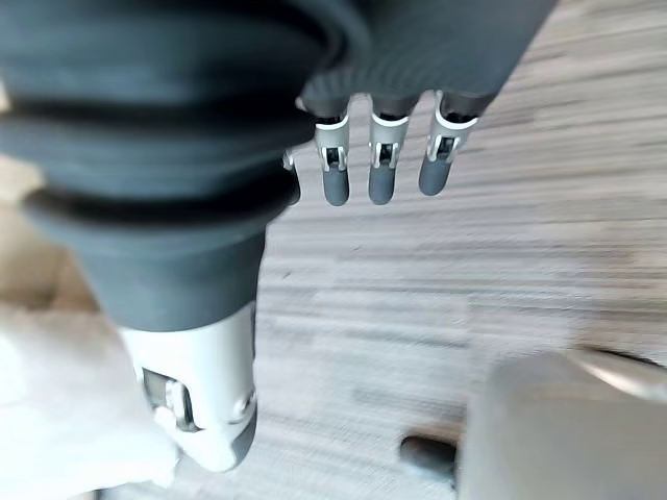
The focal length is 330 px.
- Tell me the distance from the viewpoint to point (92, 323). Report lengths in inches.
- About 25.7 inches
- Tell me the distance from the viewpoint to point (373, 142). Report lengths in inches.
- About 6.2 inches
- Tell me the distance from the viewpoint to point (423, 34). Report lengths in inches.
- About 2.2 inches
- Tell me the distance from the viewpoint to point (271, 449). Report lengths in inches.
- About 27.2 inches
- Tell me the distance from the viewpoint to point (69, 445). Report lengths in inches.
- About 23.4 inches
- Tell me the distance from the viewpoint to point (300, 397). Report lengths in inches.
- About 27.1 inches
